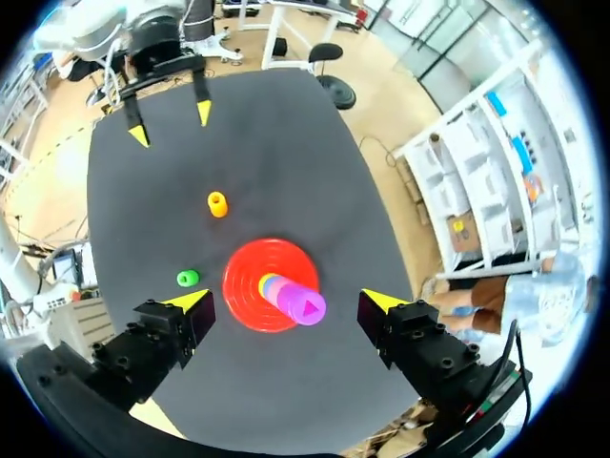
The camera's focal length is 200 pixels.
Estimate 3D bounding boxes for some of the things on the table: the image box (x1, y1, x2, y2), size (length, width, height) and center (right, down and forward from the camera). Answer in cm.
- green cylinder: [176, 269, 200, 287]; [3.1, 2.3, 5.3]; [-18.9, 8.2, 28.9] cm
- orange cylinder: [208, 191, 228, 218]; [3.3, 3.1, 5.3]; [-14.8, -4.0, 32.4] cm

